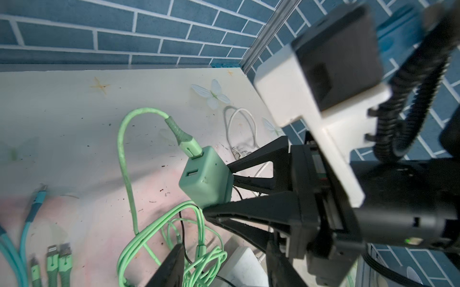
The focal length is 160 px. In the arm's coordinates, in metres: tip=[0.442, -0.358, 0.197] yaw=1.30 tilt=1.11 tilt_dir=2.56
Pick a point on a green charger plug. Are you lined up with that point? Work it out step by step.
Green charger plug: pixel (206, 178)
Where the gripper would land if lowered straight down: (153, 259)
Error right in the picture ≈ -0.007 m, ignoring height (the point only appears right of the landing spot because of the viewpoint)
Error up in the picture ≈ 0.046 m
Picture right, in the arm's axes = (cos(yaw), sin(yaw)) = (cos(1.30), sin(1.30)) = (0.267, 0.964)
Picture up, in the arm's axes = (-sin(yaw), cos(yaw)) = (-0.964, 0.267)
Move = error right * picture right + error up * picture up = -0.007 * (0.267, 0.964) + 0.046 * (-0.964, 0.267) = (-0.046, 0.006) m
Goal = tip + move = (0.442, -0.358) + (-0.046, 0.006) = (0.396, -0.352) m
Length of the move = sqrt((-0.046)^2 + 0.006^2) = 0.046 m
Lined up (within 0.02 m)? 0.046 >= 0.02, so no
